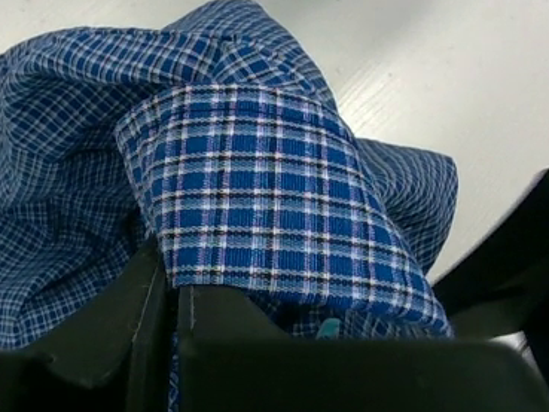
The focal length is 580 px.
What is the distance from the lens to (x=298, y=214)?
0.12m

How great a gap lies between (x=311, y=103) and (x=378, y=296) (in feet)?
0.15

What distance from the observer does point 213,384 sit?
36mm

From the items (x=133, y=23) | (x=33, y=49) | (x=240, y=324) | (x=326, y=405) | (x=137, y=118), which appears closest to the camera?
(x=326, y=405)

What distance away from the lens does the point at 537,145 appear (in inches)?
18.96

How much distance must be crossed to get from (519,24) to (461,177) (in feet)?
0.50

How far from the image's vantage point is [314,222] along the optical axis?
12.3cm

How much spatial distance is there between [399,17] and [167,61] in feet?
1.25

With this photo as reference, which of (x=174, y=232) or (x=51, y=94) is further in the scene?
(x=51, y=94)

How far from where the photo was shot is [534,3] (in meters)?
0.51

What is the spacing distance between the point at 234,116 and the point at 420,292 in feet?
0.18

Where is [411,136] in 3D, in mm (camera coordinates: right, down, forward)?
(103, -55, 460)

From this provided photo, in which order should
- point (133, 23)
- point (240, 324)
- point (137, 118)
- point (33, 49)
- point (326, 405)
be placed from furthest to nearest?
point (133, 23) > point (33, 49) > point (137, 118) > point (240, 324) > point (326, 405)

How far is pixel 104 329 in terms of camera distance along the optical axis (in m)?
0.08

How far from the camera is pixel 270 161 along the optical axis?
12.5 centimetres

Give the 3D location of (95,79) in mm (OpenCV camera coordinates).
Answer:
(-51, -36, 158)

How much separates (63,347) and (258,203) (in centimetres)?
5.6

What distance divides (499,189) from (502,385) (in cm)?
46.0

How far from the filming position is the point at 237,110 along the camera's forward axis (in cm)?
12.9

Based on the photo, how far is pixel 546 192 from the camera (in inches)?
7.98

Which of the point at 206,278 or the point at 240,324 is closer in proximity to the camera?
the point at 240,324

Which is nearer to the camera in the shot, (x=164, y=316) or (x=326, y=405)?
(x=326, y=405)

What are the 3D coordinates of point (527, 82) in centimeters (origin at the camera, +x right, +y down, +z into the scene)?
(20.4, -10.2, 49.3)
